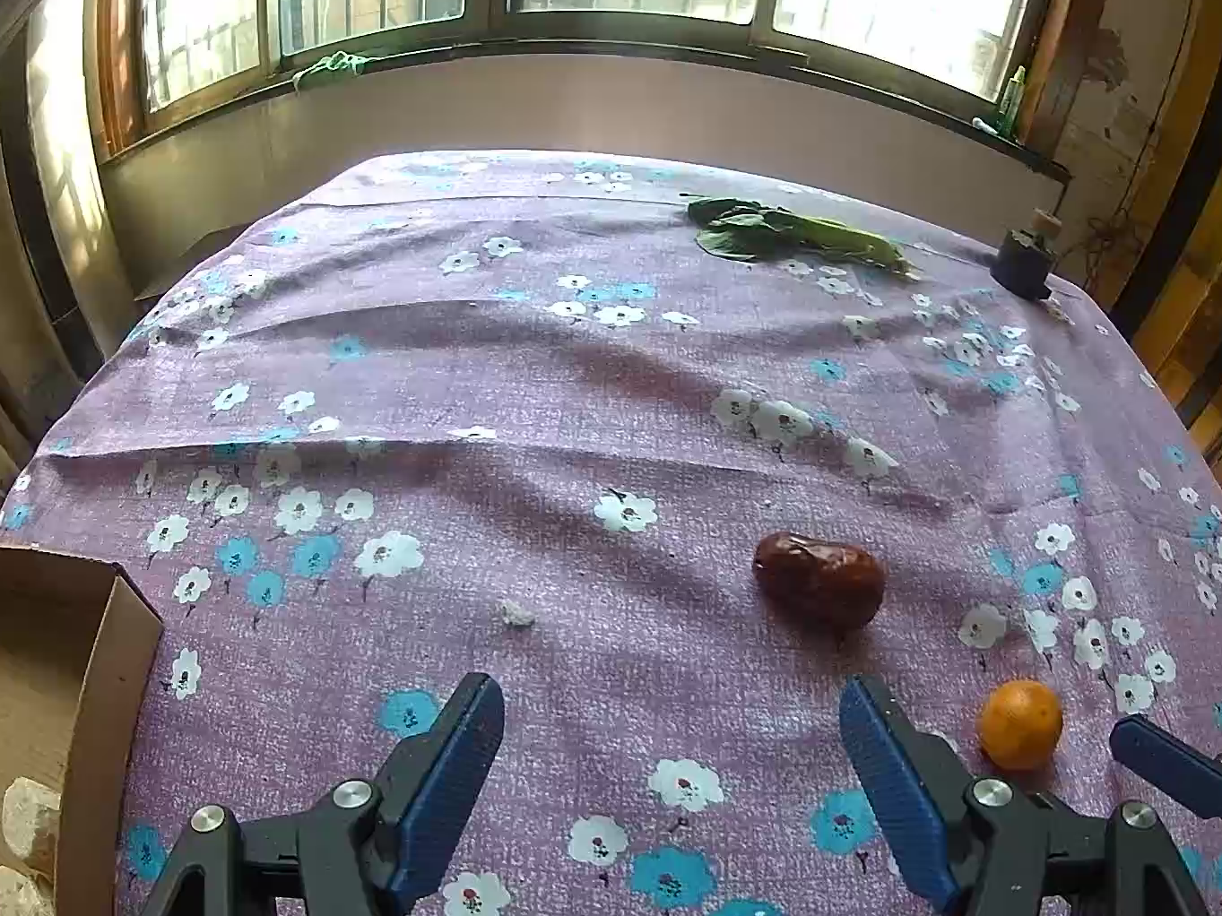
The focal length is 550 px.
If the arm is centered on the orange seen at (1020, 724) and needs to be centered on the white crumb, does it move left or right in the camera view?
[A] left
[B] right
[A] left
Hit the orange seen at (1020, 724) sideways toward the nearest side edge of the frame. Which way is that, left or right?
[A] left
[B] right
[B] right
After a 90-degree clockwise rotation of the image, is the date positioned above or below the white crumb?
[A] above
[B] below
[B] below
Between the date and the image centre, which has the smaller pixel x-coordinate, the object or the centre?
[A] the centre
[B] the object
[A] the centre
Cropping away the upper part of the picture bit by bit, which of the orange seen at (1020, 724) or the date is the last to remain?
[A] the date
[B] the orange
[B] the orange
